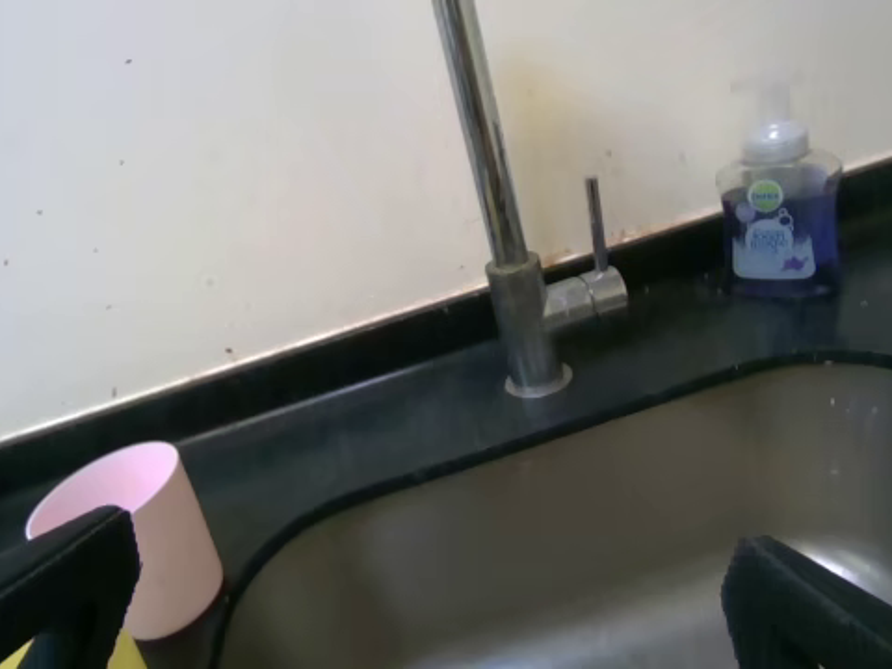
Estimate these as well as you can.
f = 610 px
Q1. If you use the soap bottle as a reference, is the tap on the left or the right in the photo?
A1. left

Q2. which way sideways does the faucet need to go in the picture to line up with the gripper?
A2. left

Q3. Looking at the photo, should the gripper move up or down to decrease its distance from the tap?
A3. up

